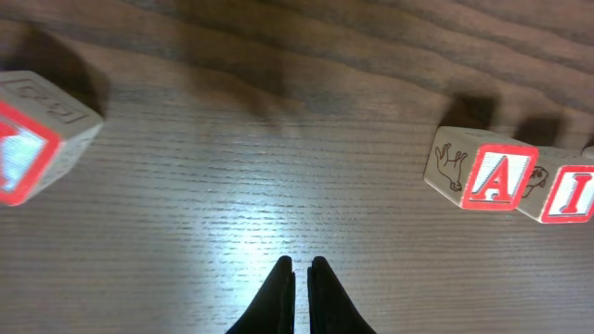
Determine whether the point at <342, 283> is positioned farther from the camera than the point at <150, 87>. True or false?
Answer: true
Determine whether the point at <17, 99> is positioned farther from the camera than the point at <226, 45>. True or false?
Answer: false
Determine whether the point at <213, 143> is positioned farther from the camera than the point at <251, 276>. True or false?
Answer: false
Compute the norm of the vector from the point at <226, 45> to the point at <342, 283>. Tell me briefly.
Answer: ~137 mm
In the actual world, the point at <251, 276> is how far from the point at <150, 87>? Tell me briefly.
Answer: Around 104 mm.
Could you estimate how far the point at <275, 175> is from the camera? Tell me briefly.
Answer: Roughly 141 mm from the viewpoint.
